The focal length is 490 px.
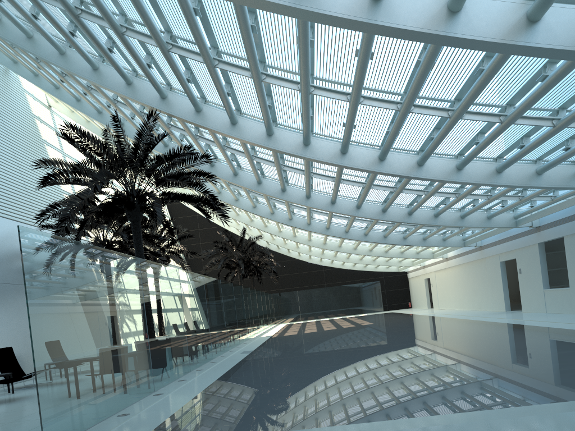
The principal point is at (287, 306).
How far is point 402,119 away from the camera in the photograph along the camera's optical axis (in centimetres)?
947

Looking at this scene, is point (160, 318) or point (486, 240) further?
point (486, 240)

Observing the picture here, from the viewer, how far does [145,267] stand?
986 cm

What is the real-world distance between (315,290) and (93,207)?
30.0m

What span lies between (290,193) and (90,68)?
7989mm

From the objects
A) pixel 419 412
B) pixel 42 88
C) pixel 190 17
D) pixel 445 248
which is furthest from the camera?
pixel 445 248

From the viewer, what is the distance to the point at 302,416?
6180 millimetres

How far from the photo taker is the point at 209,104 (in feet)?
40.8

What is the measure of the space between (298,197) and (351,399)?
1269cm

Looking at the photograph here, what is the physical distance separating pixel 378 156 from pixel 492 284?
13.7m

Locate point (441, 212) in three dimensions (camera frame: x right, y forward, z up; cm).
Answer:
(542, 1721, 331)

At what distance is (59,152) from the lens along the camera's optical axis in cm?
2418

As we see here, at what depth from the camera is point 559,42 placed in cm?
592

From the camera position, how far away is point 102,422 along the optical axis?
23.3ft

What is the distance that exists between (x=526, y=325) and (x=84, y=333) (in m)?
12.9

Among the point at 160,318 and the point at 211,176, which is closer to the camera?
the point at 160,318

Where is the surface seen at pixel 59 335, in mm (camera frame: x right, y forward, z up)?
(-2913, 6247, -367)

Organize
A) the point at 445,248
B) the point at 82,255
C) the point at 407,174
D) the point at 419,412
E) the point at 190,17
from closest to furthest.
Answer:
the point at 419,412, the point at 82,255, the point at 190,17, the point at 407,174, the point at 445,248

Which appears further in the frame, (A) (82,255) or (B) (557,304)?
(B) (557,304)

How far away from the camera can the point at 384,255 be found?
30.2 m

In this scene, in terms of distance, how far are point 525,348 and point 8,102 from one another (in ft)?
72.0

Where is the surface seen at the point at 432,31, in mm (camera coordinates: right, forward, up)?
(1777, 5995, 3368)

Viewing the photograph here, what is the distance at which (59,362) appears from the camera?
20.3 feet
